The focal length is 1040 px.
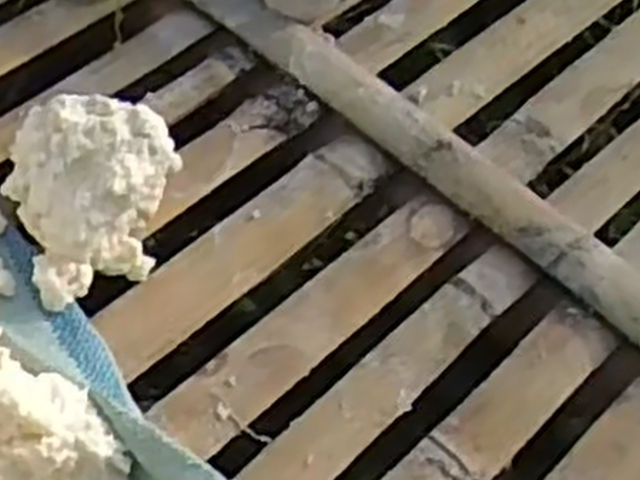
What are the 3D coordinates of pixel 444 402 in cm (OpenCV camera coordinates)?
(7.0, 9.2, 59.9)

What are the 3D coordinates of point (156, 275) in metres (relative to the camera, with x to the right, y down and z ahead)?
(-0.099, 0.022, 0.628)

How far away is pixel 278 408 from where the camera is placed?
23.28 inches

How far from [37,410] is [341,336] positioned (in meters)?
0.186

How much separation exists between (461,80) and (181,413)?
0.312 metres

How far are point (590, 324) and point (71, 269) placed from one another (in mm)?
307

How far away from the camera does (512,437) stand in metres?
0.594

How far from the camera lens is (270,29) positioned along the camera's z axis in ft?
2.413

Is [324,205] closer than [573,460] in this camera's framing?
No

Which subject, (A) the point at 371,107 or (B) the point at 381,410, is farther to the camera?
(A) the point at 371,107

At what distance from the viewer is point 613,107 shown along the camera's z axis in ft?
2.444

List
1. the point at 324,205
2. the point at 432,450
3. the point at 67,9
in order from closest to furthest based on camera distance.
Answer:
the point at 432,450, the point at 324,205, the point at 67,9

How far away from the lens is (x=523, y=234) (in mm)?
656

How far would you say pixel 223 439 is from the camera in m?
0.576

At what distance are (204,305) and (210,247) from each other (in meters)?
0.040

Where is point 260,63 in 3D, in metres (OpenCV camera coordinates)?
(-0.042, -0.124, 0.726)

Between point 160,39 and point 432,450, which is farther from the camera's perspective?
point 160,39

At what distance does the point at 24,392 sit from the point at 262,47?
32.2 centimetres

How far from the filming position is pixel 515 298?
25.26 inches

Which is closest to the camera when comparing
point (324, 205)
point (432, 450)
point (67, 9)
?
point (432, 450)

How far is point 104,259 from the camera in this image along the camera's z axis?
60.8 centimetres

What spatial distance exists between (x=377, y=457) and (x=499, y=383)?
0.087 meters

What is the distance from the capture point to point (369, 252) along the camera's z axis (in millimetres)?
652
